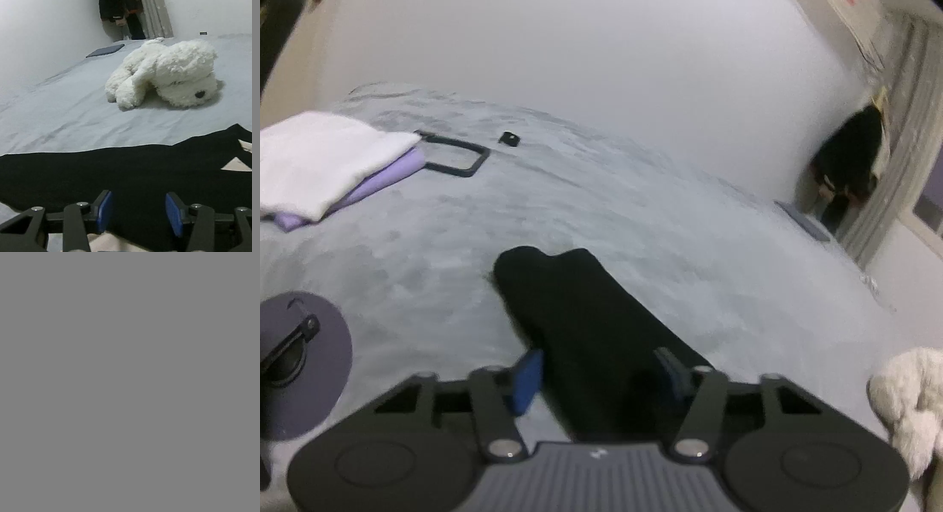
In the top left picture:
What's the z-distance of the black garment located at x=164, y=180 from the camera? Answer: 0.212 metres
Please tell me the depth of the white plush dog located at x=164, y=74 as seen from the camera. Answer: 0.359 metres
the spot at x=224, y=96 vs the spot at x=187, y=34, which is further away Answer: the spot at x=187, y=34
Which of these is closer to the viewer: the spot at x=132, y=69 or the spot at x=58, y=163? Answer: the spot at x=58, y=163
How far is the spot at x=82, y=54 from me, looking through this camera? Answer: 2.144 metres
